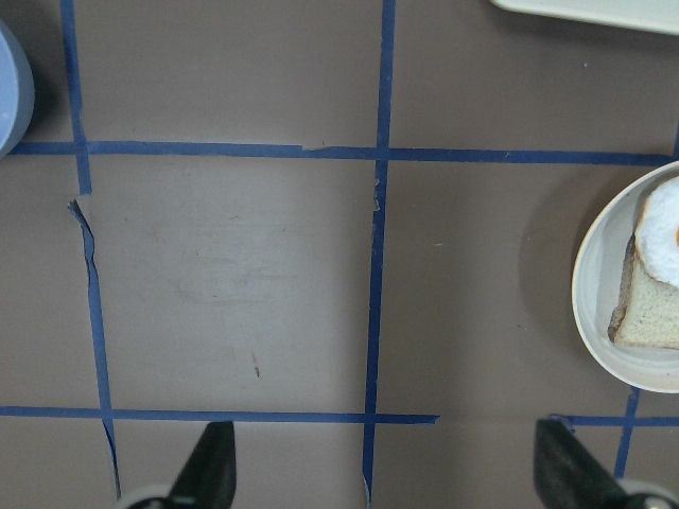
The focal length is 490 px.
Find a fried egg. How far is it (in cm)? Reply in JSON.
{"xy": [656, 233], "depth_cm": 38.6}
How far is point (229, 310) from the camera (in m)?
0.43
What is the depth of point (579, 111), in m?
0.39
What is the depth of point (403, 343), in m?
0.43
